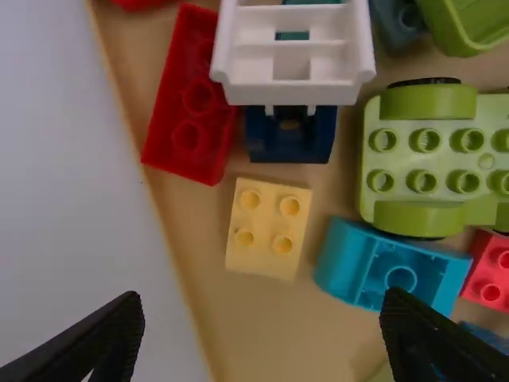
end effector tip to the turquoise sloped brick distance - 5.7 cm
